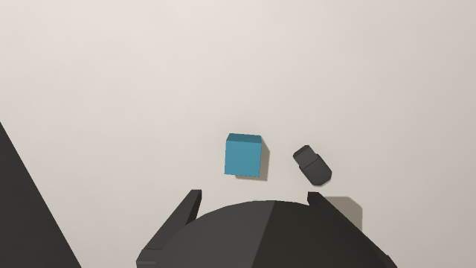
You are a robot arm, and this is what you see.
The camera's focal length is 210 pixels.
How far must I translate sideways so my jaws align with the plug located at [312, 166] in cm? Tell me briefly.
Close to 7.1 centimeters to the right.
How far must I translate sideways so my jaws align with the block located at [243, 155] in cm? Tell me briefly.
Close to 0.6 centimeters to the left.
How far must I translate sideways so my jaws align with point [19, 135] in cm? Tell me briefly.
Close to 29.2 centimeters to the left.
